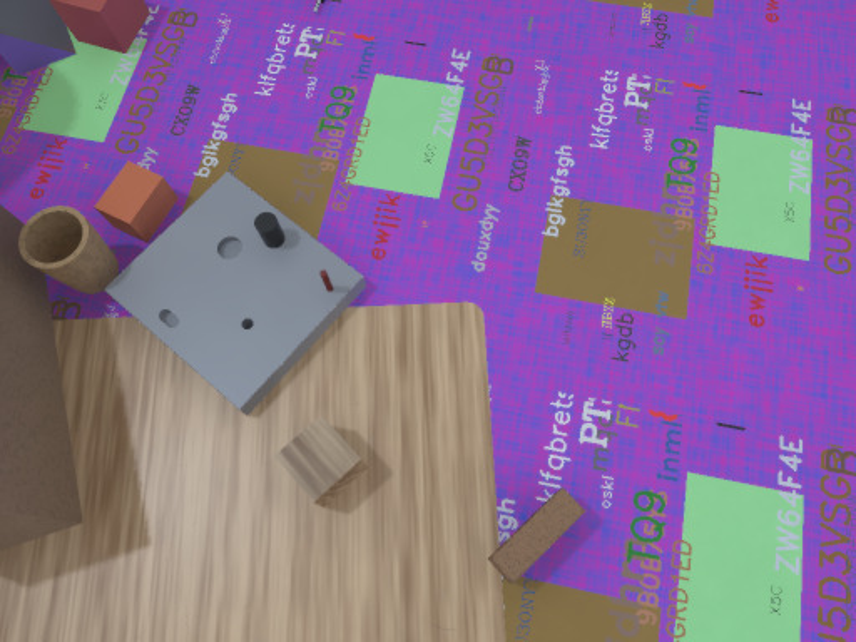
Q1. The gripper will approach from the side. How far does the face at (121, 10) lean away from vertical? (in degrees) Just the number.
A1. 0

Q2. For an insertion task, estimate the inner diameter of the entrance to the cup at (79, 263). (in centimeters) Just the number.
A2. 3.9

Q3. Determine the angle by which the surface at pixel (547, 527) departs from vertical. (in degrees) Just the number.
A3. 90

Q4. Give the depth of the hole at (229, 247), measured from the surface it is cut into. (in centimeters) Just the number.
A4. 0.7

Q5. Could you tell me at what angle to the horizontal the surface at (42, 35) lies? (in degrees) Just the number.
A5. 46

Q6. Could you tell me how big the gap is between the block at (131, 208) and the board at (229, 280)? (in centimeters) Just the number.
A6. 1.6

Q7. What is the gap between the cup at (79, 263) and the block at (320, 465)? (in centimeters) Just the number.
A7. 18.8

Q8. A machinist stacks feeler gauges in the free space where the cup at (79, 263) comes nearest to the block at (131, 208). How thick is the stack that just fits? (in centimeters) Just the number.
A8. 1.5

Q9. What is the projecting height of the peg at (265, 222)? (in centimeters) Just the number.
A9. 2.5

